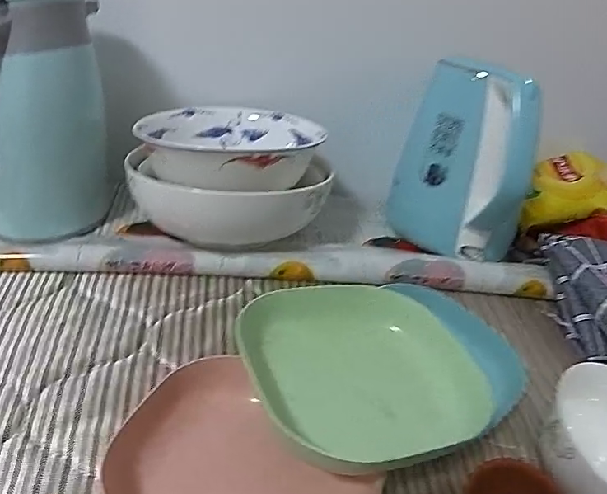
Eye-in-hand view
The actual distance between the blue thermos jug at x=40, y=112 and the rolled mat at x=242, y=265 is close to 9 inches.
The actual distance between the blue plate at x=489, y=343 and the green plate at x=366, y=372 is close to 5 inches.
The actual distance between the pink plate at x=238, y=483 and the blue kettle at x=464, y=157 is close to 14 inches.
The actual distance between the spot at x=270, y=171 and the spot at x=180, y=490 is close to 10 inches.
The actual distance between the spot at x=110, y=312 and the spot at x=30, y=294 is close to 3 inches.
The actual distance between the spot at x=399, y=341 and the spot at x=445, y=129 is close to 10 inches.
